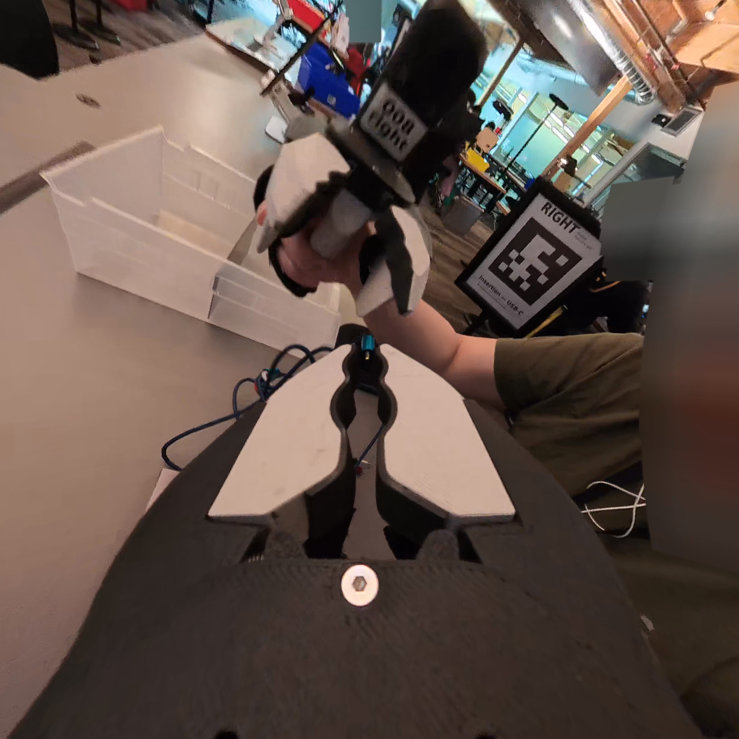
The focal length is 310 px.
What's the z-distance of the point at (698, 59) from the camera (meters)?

I'd say 4.307 m.

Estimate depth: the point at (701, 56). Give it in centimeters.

Depth: 426.8 cm.

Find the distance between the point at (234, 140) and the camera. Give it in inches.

Maybe 32.0 in.

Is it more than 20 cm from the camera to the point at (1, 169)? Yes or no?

yes

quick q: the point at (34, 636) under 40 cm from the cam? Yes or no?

yes

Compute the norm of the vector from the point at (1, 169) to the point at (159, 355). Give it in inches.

Approximately 12.2 in.

